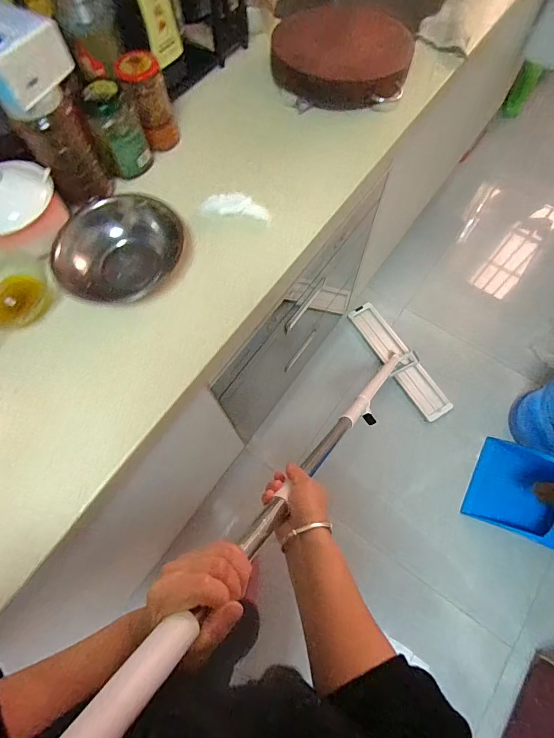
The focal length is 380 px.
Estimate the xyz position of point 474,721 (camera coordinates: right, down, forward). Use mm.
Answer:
(528, 943, 1017)

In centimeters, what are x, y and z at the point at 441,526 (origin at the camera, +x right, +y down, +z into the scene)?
(51.9, 49.7, 120.0)

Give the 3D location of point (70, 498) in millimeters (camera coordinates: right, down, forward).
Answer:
(-254, 160, 468)

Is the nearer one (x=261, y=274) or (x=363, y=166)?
(x=261, y=274)

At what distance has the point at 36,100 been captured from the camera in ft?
1.518

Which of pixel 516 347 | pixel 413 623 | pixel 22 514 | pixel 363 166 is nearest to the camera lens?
pixel 22 514

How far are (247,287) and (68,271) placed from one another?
0.256 meters

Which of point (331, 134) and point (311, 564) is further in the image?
point (331, 134)

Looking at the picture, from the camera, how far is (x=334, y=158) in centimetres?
64.2

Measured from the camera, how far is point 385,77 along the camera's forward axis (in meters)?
0.646

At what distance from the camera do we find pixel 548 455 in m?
1.167

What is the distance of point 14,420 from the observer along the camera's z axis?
49.9 centimetres

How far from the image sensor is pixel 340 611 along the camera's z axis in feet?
1.188

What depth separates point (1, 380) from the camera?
517 millimetres

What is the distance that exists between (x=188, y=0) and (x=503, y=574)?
156.6cm

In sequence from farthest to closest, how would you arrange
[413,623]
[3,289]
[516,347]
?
[516,347] > [413,623] > [3,289]

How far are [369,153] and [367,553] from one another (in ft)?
3.576

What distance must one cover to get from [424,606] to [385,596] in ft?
0.378

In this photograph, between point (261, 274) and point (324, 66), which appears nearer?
point (261, 274)

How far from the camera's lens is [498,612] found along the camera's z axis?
1.110 m

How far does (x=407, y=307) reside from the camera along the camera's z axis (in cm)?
145.8

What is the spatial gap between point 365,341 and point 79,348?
1.045 meters

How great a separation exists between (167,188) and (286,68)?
30.5 cm
